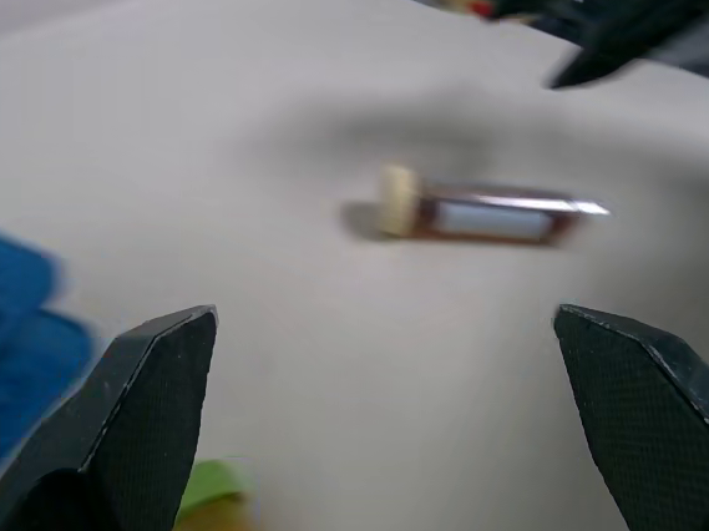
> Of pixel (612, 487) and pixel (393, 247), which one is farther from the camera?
pixel (393, 247)
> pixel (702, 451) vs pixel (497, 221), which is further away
pixel (497, 221)
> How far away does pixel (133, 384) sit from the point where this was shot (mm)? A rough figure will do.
64
